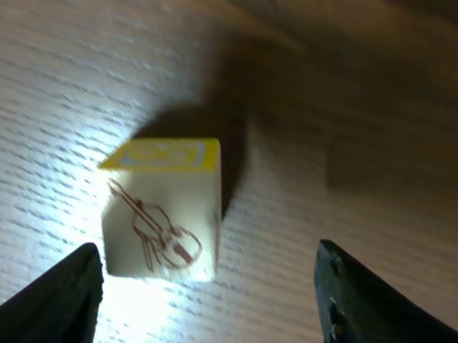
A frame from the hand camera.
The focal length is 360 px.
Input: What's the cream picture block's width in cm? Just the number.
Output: 2.8
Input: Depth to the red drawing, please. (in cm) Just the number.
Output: 8.9
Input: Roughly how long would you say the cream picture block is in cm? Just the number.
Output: 4.0
